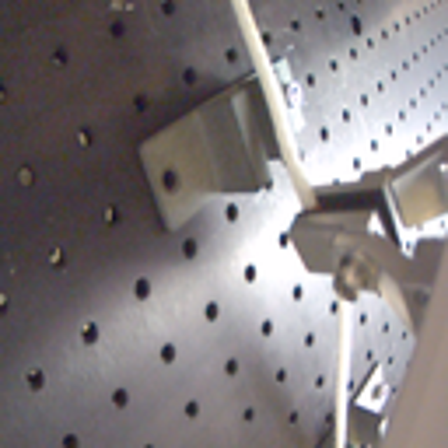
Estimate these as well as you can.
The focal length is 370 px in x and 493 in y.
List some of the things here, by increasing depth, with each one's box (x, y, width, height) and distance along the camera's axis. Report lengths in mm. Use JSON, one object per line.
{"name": "metal bracket", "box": [140, 60, 161, 171], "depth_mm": 143}
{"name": "metal bracket", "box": [318, 364, 74, 84], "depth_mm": 215}

